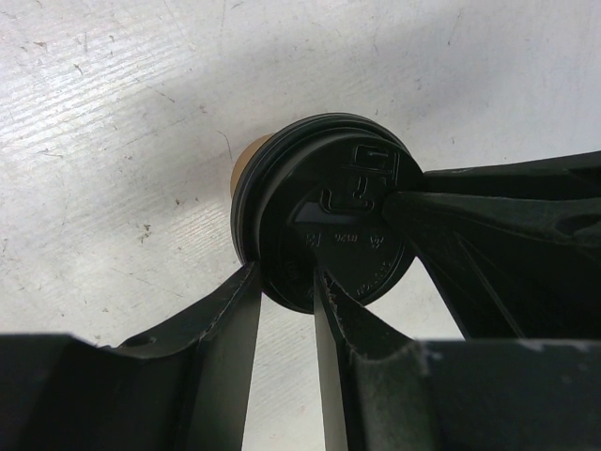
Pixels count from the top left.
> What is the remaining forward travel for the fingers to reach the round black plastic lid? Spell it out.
two centimetres
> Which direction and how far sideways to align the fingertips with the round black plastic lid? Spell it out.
one centimetre to the right
